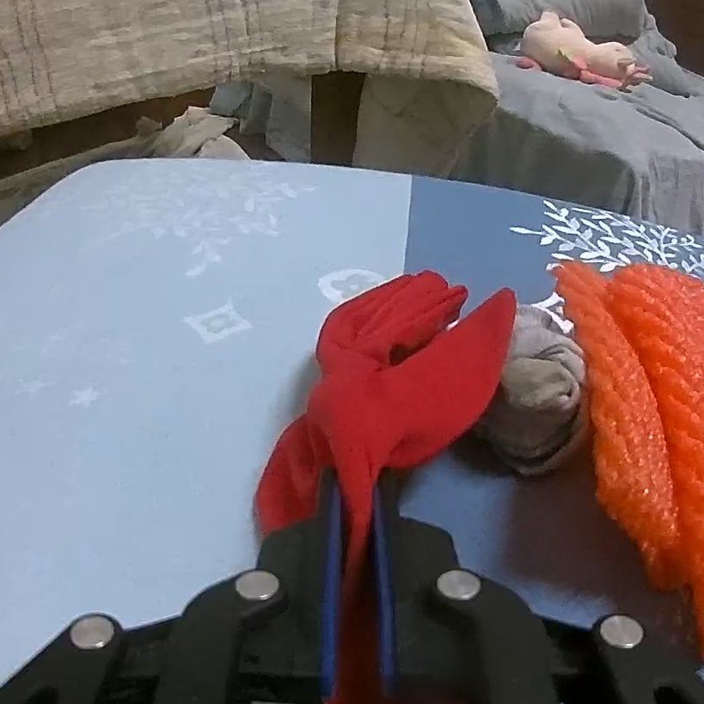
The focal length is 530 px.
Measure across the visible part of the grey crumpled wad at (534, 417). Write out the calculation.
Actual span ≈ 5.0 cm
Endpoints: (514, 472), (566, 332)
Span in the image = √((566 − 514)² + (472 − 332)²) = 149 px
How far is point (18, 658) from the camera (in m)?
0.112
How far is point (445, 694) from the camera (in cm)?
6.3
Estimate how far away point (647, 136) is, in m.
0.759
